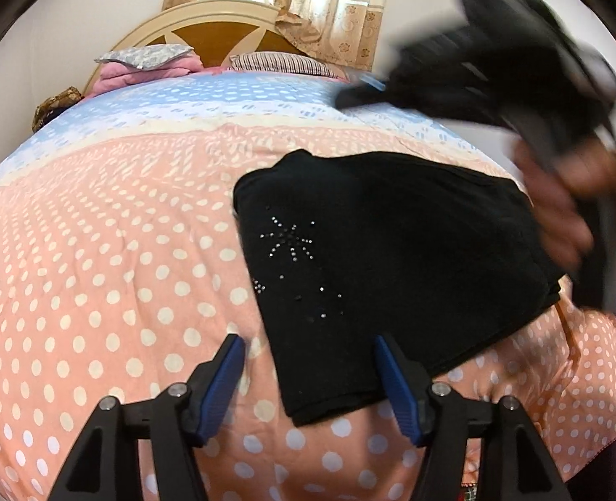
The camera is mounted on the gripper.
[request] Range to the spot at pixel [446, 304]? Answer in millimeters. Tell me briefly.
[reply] Looks like 129 mm.
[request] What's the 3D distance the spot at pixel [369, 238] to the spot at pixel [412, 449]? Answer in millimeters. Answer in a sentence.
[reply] They're about 117 mm apart.
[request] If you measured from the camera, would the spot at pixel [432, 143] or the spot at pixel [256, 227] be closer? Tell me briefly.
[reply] Should be the spot at pixel [256, 227].
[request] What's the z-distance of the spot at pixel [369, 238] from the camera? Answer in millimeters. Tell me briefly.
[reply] 145 mm from the camera.
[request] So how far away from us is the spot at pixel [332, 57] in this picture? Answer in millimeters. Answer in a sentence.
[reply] It's roughly 1486 mm from the lens.
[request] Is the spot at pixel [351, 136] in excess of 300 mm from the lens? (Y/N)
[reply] Y
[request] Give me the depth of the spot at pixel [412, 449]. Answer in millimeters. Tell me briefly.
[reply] Somewhere near 92 mm.
